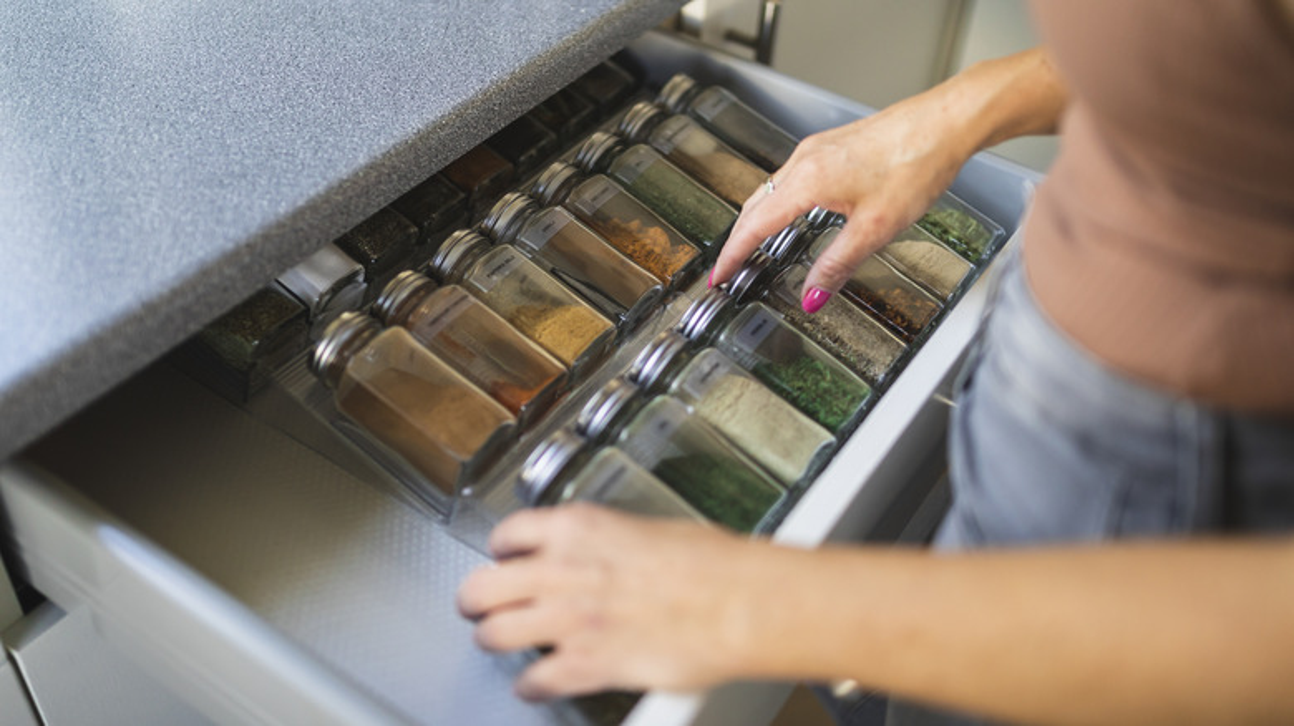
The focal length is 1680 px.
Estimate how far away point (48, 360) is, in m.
0.675
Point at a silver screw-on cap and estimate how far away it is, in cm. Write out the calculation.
Pixel: (548, 464)
Opposite edges: (520, 498), (574, 431)
Span in the image = √((574 - 520)² + (498 - 431)²) = 86 px
True span ≈ 4.0 cm
Distance = focal length · true span / span in the image = 1680 · 4.0 / 86 = 78.1 cm
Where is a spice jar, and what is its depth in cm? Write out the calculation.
Pixel: (412, 403)
Opposite edges: (325, 332), (488, 464)
Span in the image = √((488 - 325)² + (464 - 332)²) = 210 px
True span ≈ 10.0 cm
Distance = focal length · true span / span in the image = 1680 · 10.0 / 210 = 80.0 cm
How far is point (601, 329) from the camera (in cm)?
86.1
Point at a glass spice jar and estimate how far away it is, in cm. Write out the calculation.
Pixel: (684, 454)
Opposite edges: (594, 396), (772, 511)
Span in the image = √((772 - 594)² + (511 - 396)²) = 212 px
True span ≈ 10.1 cm
Distance = focal length · true span / span in the image = 1680 · 10.1 / 212 = 80.0 cm
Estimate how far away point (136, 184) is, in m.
0.750
